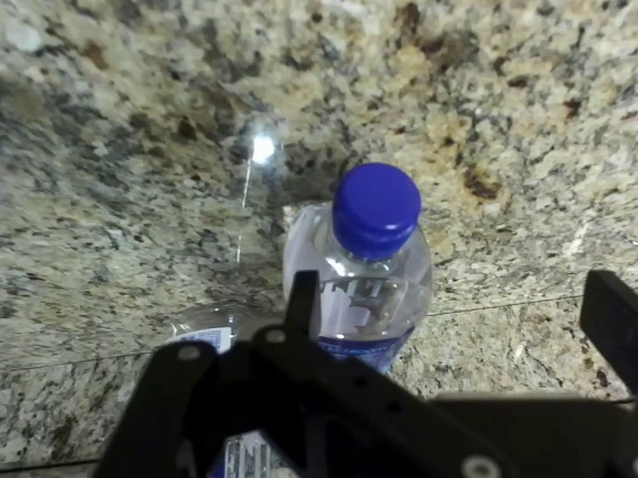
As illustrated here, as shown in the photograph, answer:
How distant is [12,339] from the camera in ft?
1.197

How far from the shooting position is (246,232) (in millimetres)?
247

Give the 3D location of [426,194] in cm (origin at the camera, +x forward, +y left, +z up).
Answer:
(22.3, -5.0, 2.1)

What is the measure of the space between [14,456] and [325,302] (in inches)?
13.19

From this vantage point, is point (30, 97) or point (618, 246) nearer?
point (30, 97)

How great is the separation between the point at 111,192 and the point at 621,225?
10.17 inches

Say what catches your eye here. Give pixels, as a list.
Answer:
- water bottle (203, 338)

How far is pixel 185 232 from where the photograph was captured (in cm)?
24.5

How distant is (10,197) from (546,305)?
0.332 m

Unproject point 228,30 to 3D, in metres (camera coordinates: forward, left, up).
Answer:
(0.146, 0.026, 0.061)

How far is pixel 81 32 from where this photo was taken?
5.74 inches

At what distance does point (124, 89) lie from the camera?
16.5cm

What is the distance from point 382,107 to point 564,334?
252 millimetres

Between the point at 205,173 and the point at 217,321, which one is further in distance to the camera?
the point at 217,321

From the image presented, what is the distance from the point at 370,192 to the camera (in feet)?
0.537

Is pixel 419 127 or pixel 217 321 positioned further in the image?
pixel 217 321

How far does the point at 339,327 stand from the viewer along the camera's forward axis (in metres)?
0.195

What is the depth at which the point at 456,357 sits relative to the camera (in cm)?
34.7
